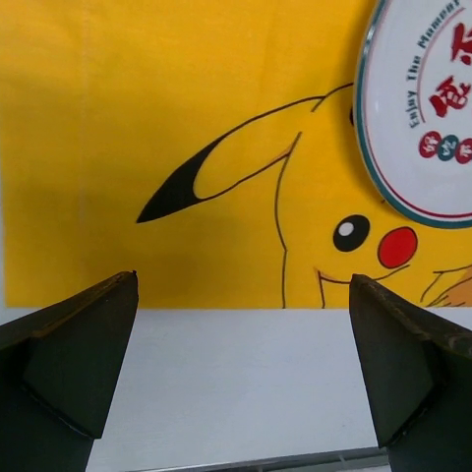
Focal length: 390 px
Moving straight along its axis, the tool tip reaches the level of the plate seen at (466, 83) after 0.160 m.
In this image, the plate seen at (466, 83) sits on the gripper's right.
